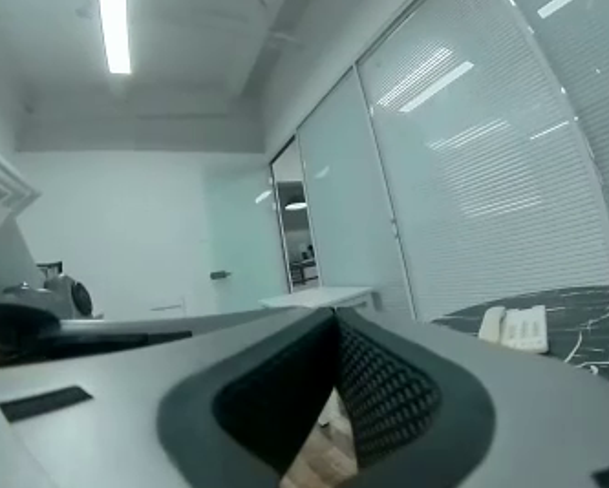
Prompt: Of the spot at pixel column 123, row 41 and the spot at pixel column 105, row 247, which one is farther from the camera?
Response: spot at pixel column 105, row 247

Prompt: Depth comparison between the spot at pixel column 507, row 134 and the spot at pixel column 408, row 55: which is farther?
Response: spot at pixel column 408, row 55

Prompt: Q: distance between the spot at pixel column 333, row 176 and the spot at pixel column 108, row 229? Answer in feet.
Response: 8.1

